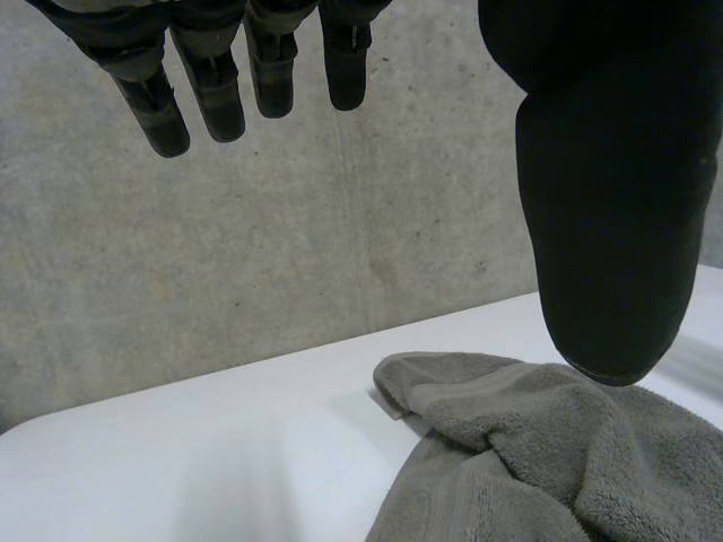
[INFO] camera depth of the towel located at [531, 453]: 36.4 centimeters
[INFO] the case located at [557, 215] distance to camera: Case not found
